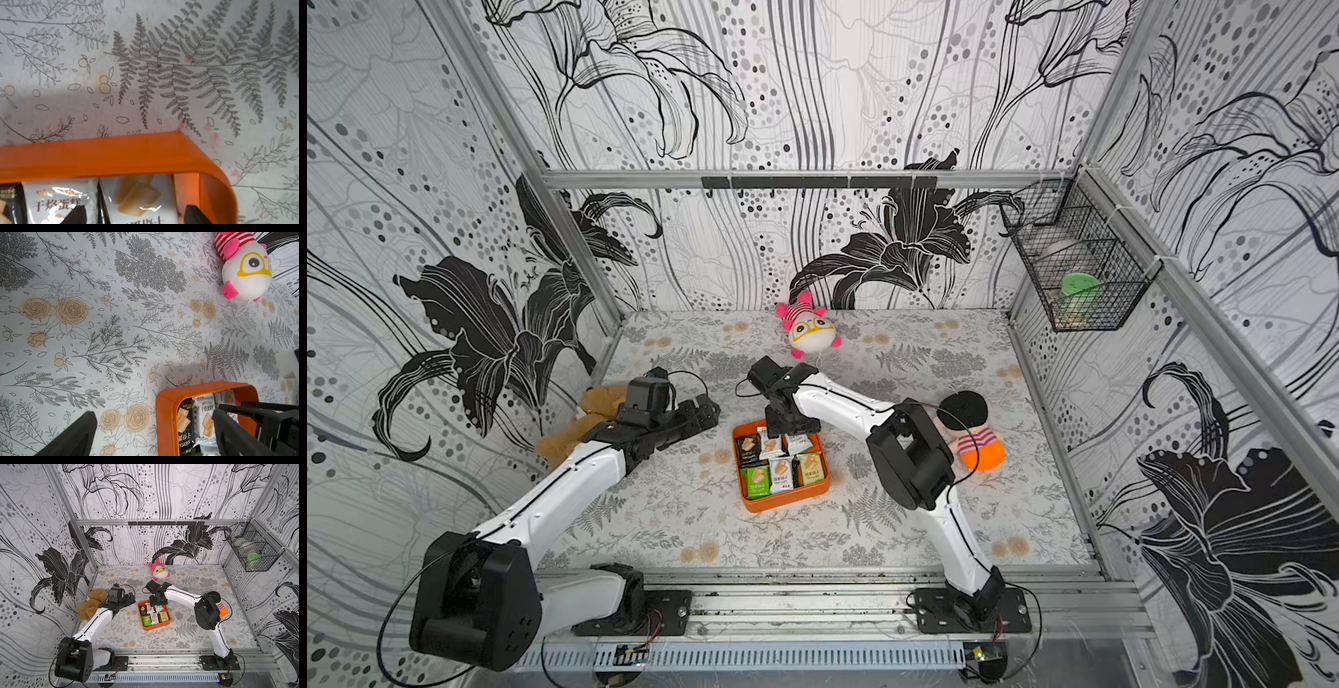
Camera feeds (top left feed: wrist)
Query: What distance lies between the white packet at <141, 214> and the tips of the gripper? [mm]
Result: ~12 mm.
